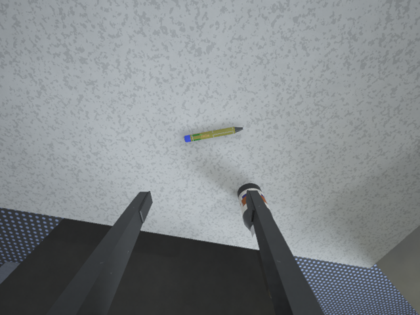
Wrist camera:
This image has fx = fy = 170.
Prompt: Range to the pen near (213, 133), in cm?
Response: 24.6 centimetres

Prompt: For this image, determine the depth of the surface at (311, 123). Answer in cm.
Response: 25.1 centimetres

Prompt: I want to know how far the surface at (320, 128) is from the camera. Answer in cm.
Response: 25.5 centimetres

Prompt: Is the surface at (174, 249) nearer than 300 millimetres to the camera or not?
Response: no

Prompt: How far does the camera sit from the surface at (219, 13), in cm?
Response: 19.2 centimetres

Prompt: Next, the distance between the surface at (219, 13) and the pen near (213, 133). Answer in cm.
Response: 13.8 centimetres

